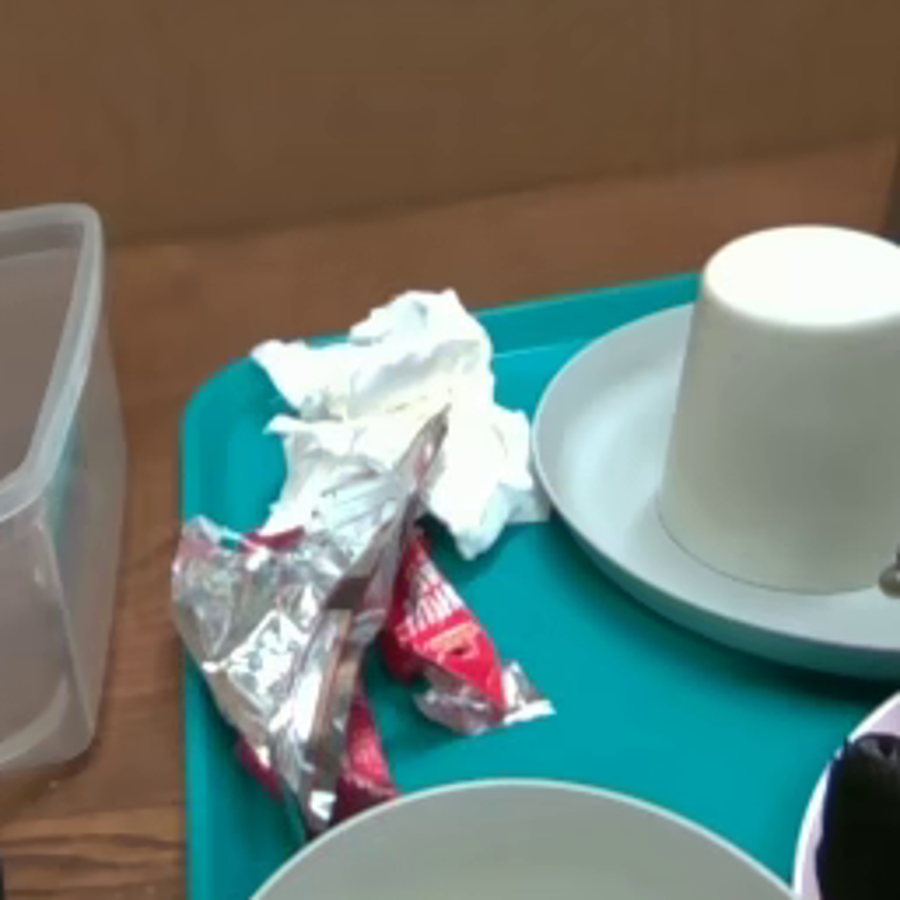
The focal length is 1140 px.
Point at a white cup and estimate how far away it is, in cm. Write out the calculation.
Position in the image: (793, 457)
Edge pixels: (779, 585), (812, 229)
Size in pixels = √((812 - 779)² + (585 - 229)²) = 358 px
True size ≈ 10.1 cm
Depth = focal length × true size / size in pixels = 1140 × 10.1 / 358 = 32.2 cm
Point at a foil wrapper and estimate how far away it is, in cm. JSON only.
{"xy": [278, 593], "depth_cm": 29.3}
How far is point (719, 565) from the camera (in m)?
0.333
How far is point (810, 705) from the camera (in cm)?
29.1
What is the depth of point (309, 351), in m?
0.421
